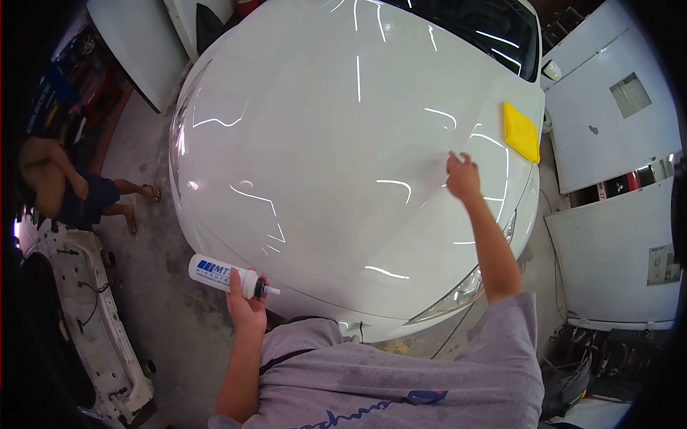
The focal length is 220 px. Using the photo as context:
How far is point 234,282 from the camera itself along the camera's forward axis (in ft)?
1.15

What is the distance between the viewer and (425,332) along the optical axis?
1.36 meters

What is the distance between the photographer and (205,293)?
1.21 metres

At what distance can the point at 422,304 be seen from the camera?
70.9cm

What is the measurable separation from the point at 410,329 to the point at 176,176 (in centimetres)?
110.0

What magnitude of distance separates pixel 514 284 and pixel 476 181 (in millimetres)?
260

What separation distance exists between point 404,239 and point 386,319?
0.970 ft

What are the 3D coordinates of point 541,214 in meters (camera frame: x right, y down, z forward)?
(2.134, 0.012, 1.829)

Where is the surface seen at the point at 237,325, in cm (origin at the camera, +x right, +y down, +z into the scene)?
(-21.5, 20.8, 32.6)

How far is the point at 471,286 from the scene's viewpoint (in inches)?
26.33

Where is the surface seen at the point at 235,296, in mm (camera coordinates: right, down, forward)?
(-219, 154, 343)

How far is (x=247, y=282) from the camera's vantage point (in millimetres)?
369

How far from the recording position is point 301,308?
2.441 feet

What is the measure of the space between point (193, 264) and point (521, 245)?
1.07 m

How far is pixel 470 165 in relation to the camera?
490 mm

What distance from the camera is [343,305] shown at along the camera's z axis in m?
0.70
